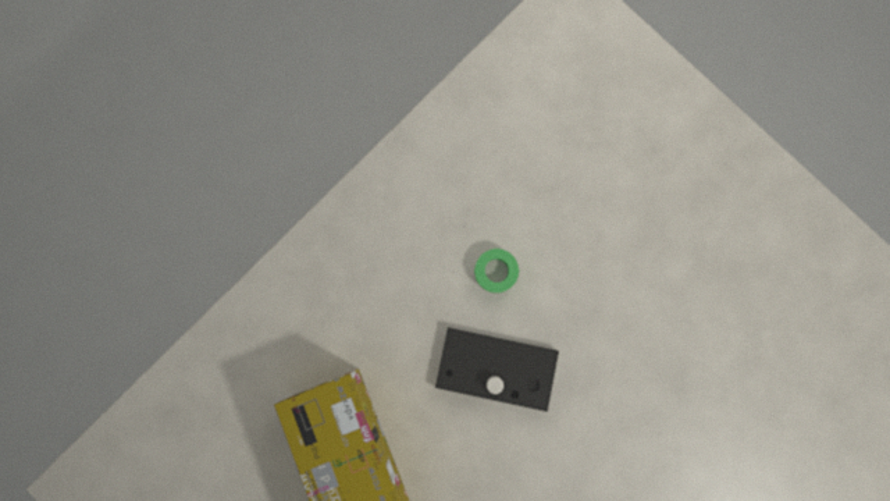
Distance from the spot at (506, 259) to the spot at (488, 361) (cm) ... 13.5cm
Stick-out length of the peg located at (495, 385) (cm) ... 1.7cm
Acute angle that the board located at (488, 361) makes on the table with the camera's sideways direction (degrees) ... 12°
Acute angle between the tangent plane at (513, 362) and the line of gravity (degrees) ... 90°
